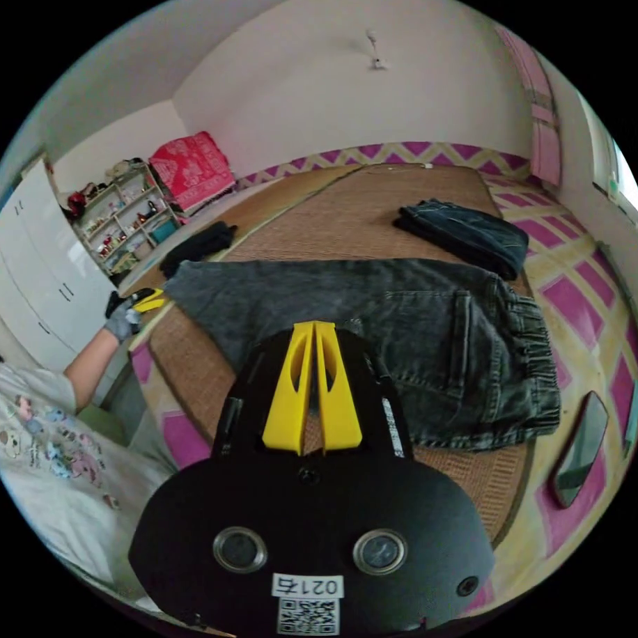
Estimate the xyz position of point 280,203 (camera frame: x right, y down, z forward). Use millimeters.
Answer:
(-245, -744, 1134)

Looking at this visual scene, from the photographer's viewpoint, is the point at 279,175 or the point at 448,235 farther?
the point at 279,175

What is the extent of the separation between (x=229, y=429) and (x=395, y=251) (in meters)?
0.533

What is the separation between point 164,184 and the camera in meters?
1.848

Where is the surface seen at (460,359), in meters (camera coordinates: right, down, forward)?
(0.201, 0.056, 0.237)

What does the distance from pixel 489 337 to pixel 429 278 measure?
0.157m

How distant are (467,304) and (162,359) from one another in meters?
0.749

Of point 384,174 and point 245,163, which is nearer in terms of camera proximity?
point 384,174

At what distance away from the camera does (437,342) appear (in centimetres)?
27.0

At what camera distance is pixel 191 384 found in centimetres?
38.4

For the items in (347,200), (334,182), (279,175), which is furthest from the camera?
(279,175)

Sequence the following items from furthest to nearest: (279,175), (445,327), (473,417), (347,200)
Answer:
(279,175)
(347,200)
(445,327)
(473,417)

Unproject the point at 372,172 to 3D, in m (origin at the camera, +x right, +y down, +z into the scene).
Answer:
(0.400, -1.095, 1.219)

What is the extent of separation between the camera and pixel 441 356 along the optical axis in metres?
0.256

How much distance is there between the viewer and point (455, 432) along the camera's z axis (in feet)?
0.615

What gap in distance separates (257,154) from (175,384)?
2933 mm

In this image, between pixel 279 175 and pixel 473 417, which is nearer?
pixel 473 417

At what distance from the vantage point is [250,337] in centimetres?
41.2

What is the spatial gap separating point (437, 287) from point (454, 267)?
5.5 cm

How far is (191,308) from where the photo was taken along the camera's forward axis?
0.571 metres

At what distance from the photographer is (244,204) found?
1.501 meters

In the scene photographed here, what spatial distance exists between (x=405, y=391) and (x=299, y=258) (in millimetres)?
465

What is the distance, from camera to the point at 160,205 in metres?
2.086
